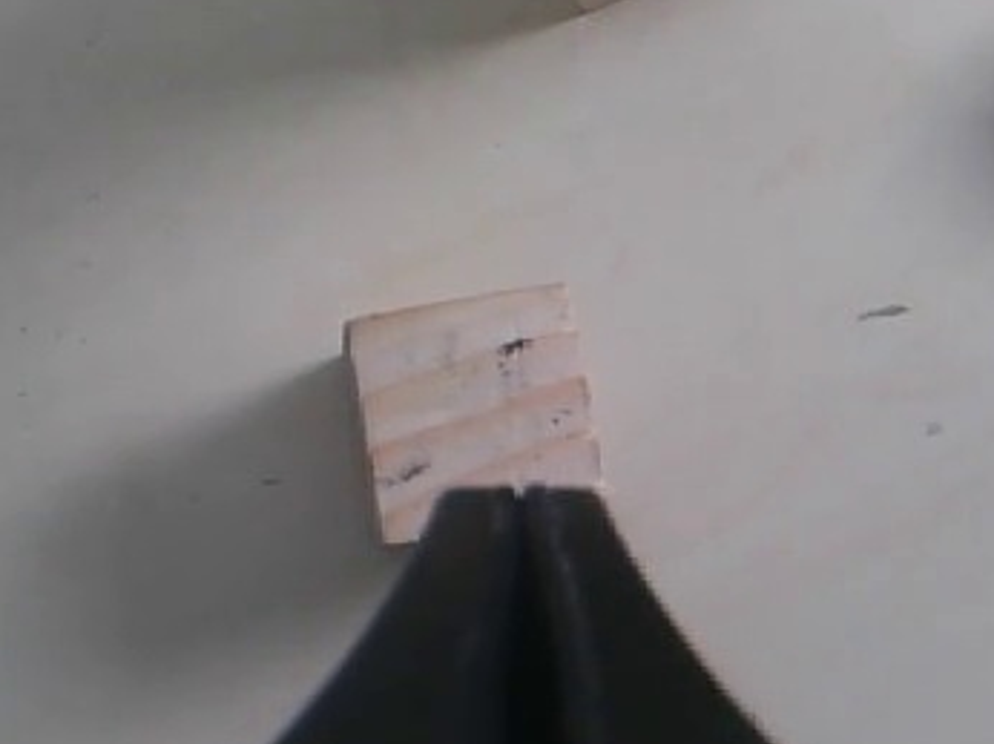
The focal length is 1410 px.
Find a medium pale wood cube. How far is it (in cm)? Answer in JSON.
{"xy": [469, 383], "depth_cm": 30.5}
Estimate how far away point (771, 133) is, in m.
0.380
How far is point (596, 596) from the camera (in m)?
0.096
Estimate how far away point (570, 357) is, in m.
0.309
